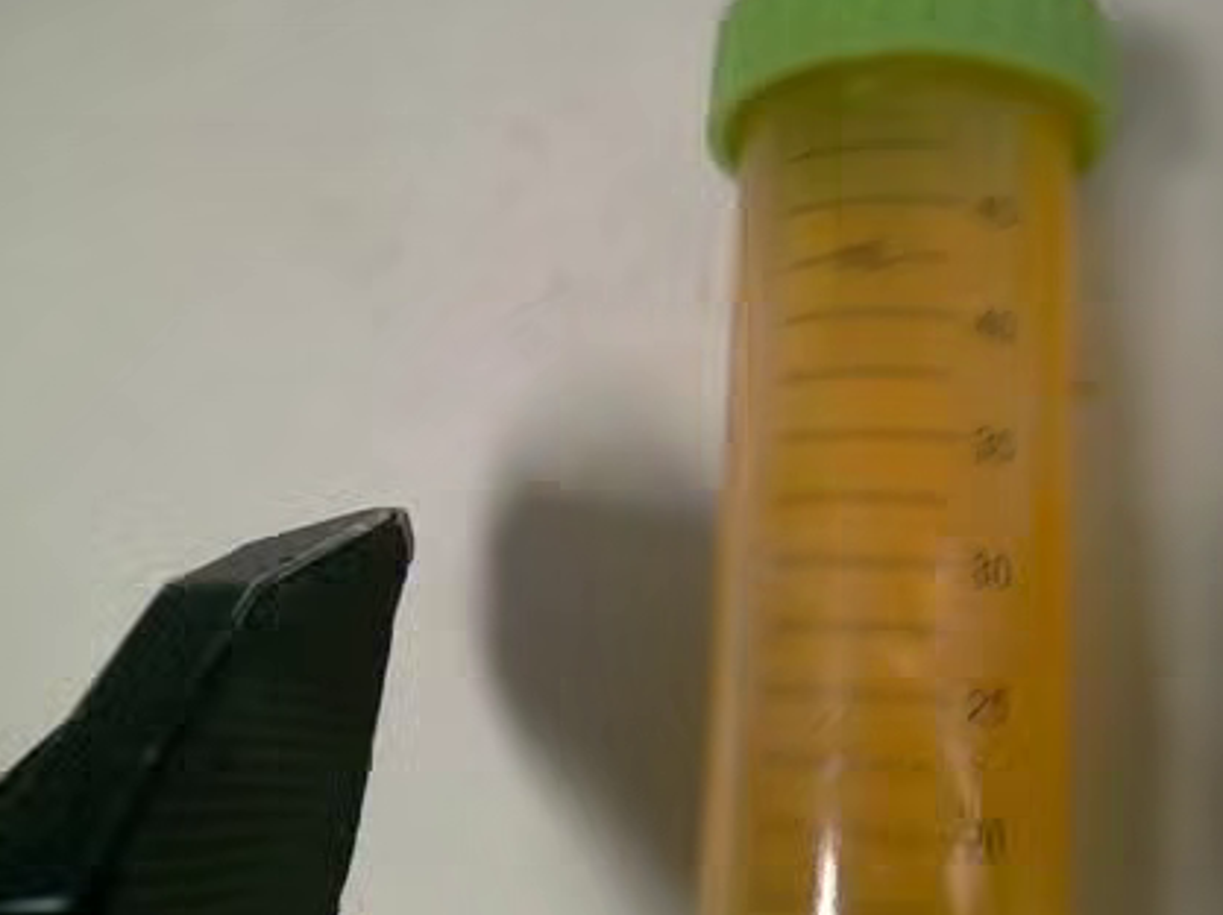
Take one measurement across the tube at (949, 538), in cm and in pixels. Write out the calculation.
True span ≈ 2.9 cm
Edges: (722, 535), (1074, 540)
Span in pixels = √((1074 − 722)² + (540 − 535)²) = 352 px
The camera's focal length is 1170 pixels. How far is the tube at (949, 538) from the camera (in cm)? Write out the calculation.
Depth = focal length × true span ÷ span in pixels = 1170 × 2.9 ÷ 352 = 9.6 cm
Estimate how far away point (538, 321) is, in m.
0.12
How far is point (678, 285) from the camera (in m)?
0.12
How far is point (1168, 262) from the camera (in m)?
0.11
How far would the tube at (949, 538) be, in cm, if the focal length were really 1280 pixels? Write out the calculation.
Depth = focal length × true span ÷ span in pixels = 1280 × 2.9 ÷ 352 = 10.5 cm
